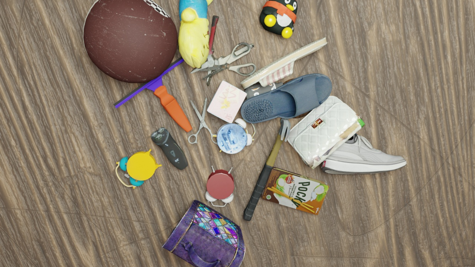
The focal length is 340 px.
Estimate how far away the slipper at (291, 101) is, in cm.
93.4
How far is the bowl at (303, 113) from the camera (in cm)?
99.4
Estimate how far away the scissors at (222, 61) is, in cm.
97.2
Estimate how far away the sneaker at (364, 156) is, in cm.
101.1
